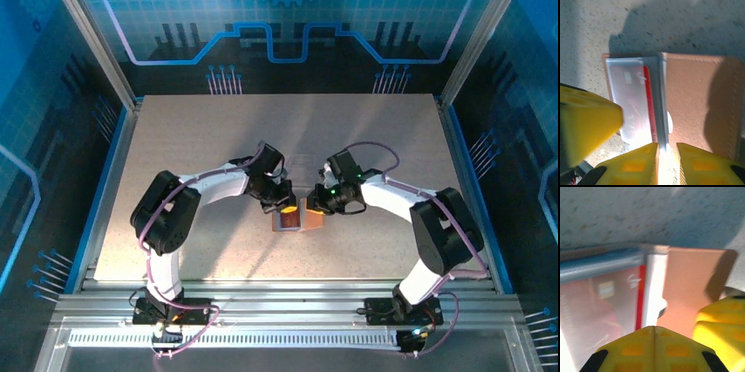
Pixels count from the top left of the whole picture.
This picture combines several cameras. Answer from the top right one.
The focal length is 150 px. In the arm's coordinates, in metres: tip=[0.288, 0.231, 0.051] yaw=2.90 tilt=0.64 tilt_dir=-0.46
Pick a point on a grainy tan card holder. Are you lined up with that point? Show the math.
Grainy tan card holder: pixel (703, 104)
Where the gripper would land if lowered straight down: (694, 124)
Gap right in the picture ≈ 0.006 m
Gap up in the picture ≈ 0.020 m
Picture right, in the arm's axes = (cos(yaw), sin(yaw)) = (cos(2.90), sin(2.90)) = (-0.971, 0.239)
Picture up, in the arm's axes = (-sin(yaw), cos(yaw)) = (-0.239, -0.971)
Move = gap right · picture right + gap up · picture up = 0.006 · (-0.971, 0.239) + 0.020 · (-0.239, -0.971) = (-0.011, -0.018) m
Goal = tip + move = (0.288, 0.231) + (-0.011, -0.018) = (0.277, 0.213) m
Distance to move = √((-0.011)² + (-0.018)²) = 0.021 m
Lined up (within 0.02 m)? 0.021 ≥ 0.02, so no
